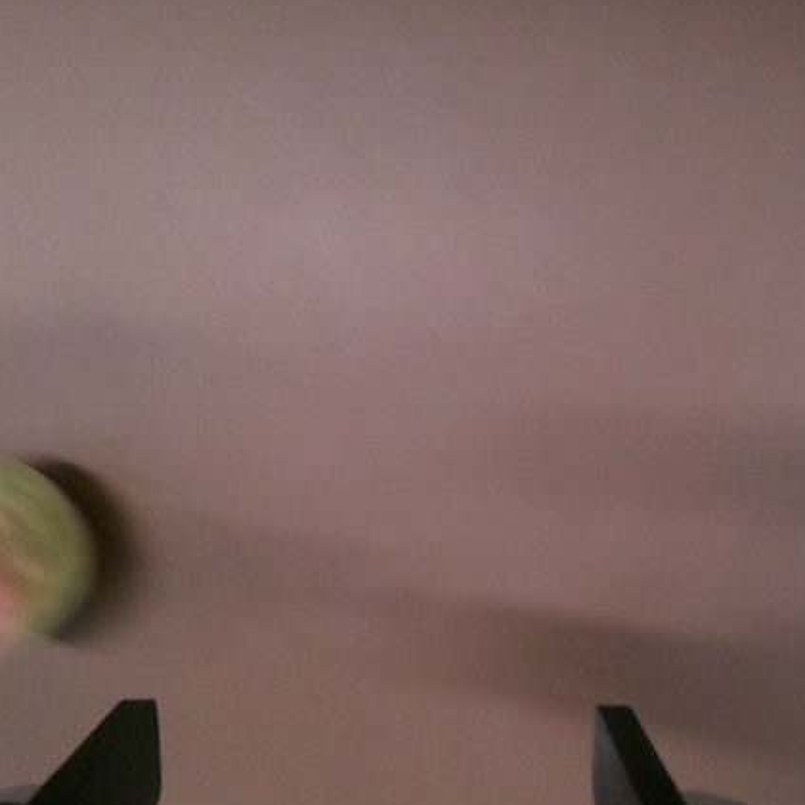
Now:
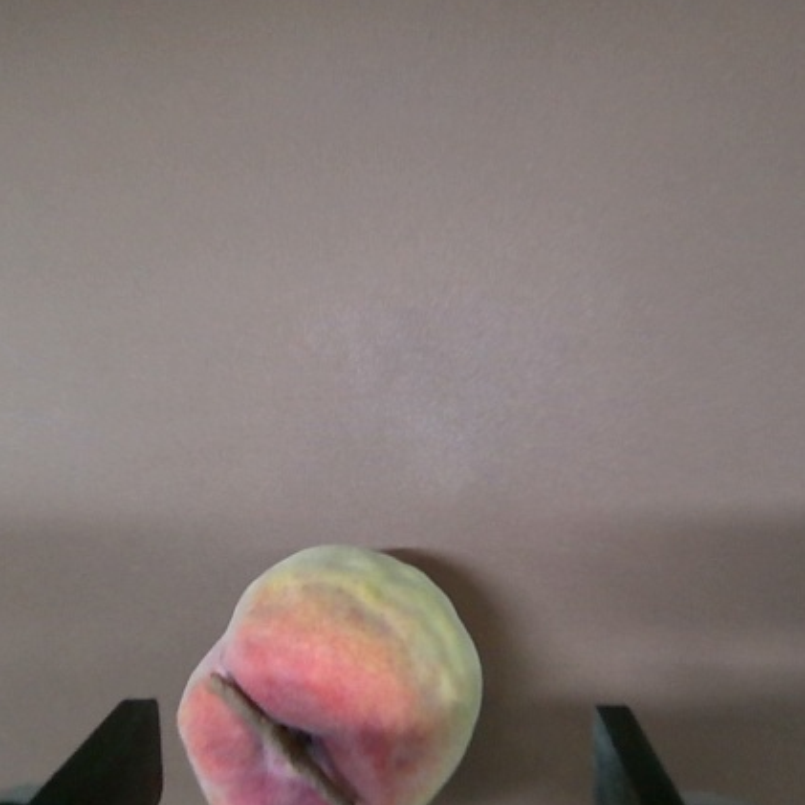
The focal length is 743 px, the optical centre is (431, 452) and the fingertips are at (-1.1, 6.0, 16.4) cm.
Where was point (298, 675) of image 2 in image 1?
out of view
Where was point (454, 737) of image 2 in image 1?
[38, 601]
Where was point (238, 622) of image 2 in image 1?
out of view
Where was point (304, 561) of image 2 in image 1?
out of view
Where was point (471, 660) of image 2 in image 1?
[67, 550]
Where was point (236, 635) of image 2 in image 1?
out of view
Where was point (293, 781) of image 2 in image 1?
out of view
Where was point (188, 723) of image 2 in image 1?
out of view
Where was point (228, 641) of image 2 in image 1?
out of view
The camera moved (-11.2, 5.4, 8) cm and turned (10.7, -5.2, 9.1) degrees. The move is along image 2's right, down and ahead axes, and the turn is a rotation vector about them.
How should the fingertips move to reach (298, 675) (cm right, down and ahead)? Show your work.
Match in image 1: out of view, so can't triangulate
Depth by eye ≈ 17.2 cm
Right of the camera = (x - centre x) · depth / focal length = (298 - 431) · 17.2 / 743 = -3.1 cm
Down from the camera = (y - centre y) · depth / focal length = (675 - 452) · 17.2 / 743 = 5.2 cm
Offset = (right, down, depth) - fingertips = (-3.1, 5.2, 17.2) - (-1.1, 6.0, 16.4) = (-2.0, -0.8, 0.8) cm
If I closed now, would that point be between the fingertips? maybe
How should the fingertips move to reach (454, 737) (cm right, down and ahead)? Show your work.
Match in image 1: (38, 601)
Lens distortion: small
With the camera's turn undone = (38, 601) rotated by (-10.7, 5.2, -9.1) degrees = (138, 800)
Disparity in x = 138 - 454 = -316 px
Pixels from centre = 138 - 431 = -293 px
Depth = (focal length · move right - pixels from centre · move ahead) / disparity = (743 · (-11.2) - (-293) · 8) / (-316) = (-8321.6 - (-2344)) / (-316) = -5977.6 / (-316) = 18.9 cm
Right of the camera = (x - centre x) · depth / focal length = (454 - 431) · 18.9 / 743 = 0.6 cm
Down from the camera = (y - centre y) · depth / focal length = (737 - 452) · 18.9 / 743 = 7.2 cm
Offset = (right, down, depth) - fingertips = (0.6, 7.2, 18.9) - (-1.1, 6.0, 16.4) = (1.7, 1.2, 2.5) cm
If I closed now, would that point be between the fingertips? no
